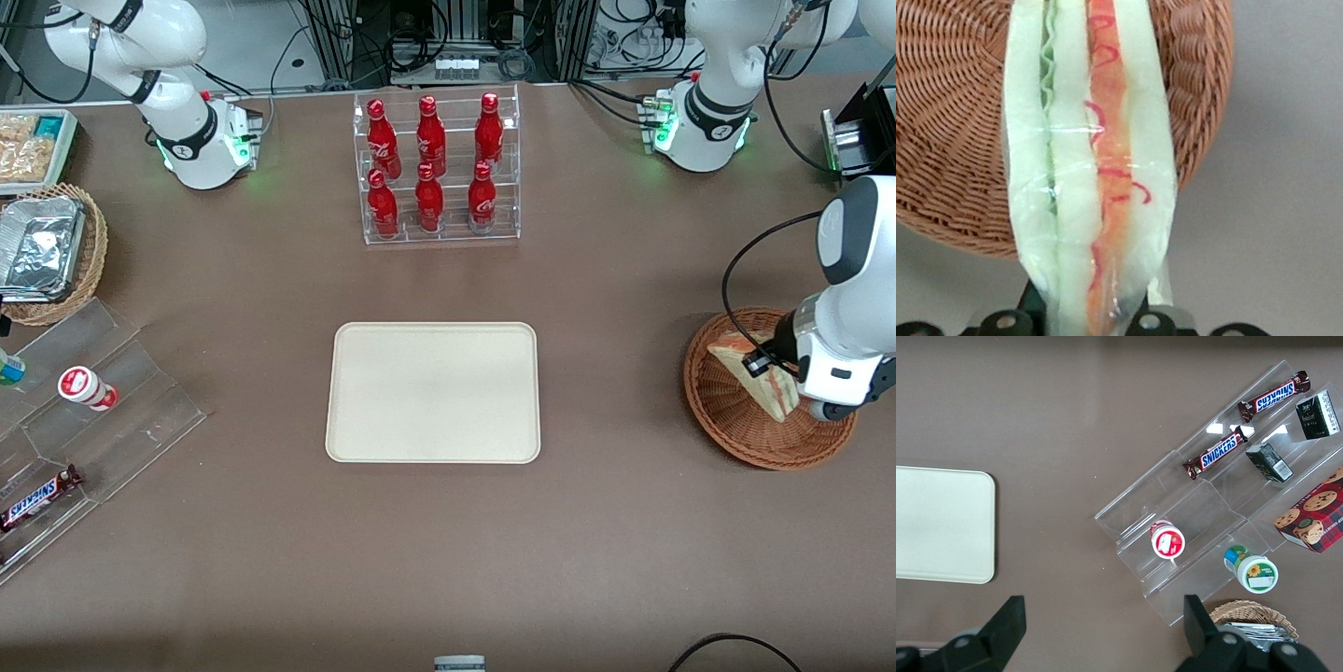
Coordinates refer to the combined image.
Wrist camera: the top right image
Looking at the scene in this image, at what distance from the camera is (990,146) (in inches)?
14.97

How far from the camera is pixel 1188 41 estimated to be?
1.028 feet

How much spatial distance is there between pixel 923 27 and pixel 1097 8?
23.7 centimetres

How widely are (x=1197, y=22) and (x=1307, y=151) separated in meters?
0.14

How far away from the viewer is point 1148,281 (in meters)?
0.13

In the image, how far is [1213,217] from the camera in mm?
397

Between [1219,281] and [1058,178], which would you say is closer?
[1058,178]

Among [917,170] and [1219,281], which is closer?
[917,170]

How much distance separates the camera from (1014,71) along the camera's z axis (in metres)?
0.15

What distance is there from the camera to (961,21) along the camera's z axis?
0.34 m

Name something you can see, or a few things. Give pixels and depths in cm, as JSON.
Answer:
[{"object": "round reddish-brown basket", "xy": [909, 37], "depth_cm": 35.4}, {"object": "sandwich", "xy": [1087, 151], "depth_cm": 13.9}]

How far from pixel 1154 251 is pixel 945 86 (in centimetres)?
28.1

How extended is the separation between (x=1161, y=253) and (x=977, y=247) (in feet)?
0.86

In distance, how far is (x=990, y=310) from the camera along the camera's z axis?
1.503 feet

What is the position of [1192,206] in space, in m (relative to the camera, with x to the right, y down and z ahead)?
(0.057, 0.029, 0.395)

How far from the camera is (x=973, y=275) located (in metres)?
0.45

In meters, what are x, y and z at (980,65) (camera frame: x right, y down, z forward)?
(-0.099, -0.074, 0.355)

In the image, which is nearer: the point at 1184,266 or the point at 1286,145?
the point at 1286,145
